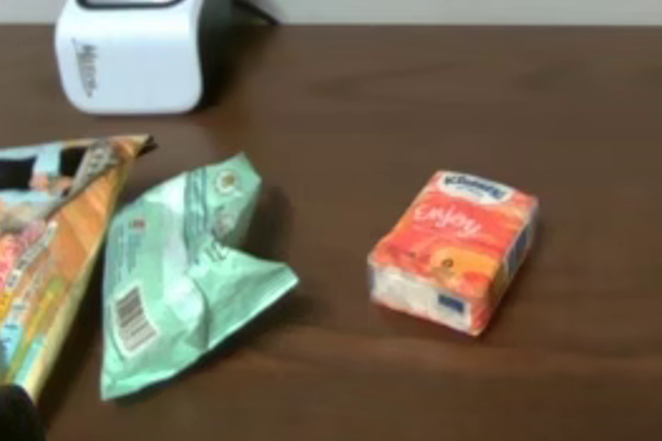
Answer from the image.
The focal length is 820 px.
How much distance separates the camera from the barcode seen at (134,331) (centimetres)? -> The camera is separated from the barcode seen at (134,331) by 30.9 centimetres.
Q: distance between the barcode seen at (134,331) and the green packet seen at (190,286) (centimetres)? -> The distance of the barcode seen at (134,331) from the green packet seen at (190,286) is about 2.7 centimetres.
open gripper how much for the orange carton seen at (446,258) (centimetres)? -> From the image, the width of the orange carton seen at (446,258) is estimated at 5.3 centimetres.
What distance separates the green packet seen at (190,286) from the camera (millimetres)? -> Looking through the camera, the green packet seen at (190,286) is about 311 millimetres away.
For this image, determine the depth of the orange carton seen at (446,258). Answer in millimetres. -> In camera coordinates, the orange carton seen at (446,258) has a depth of 330 millimetres.
